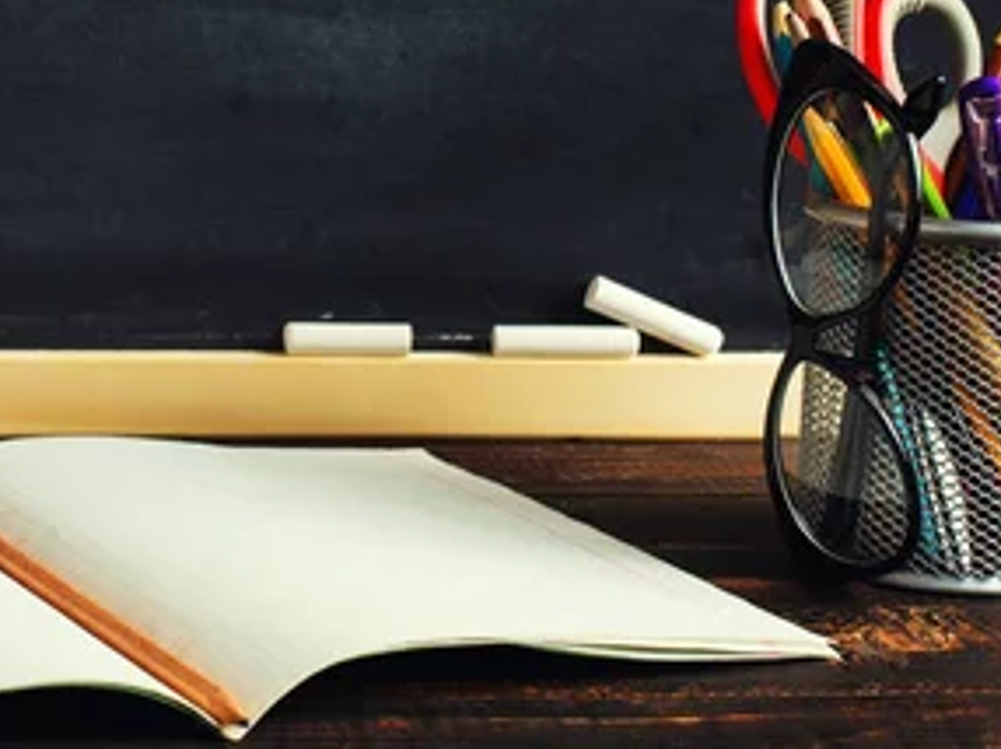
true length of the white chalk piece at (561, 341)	4 cm
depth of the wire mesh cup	98 cm
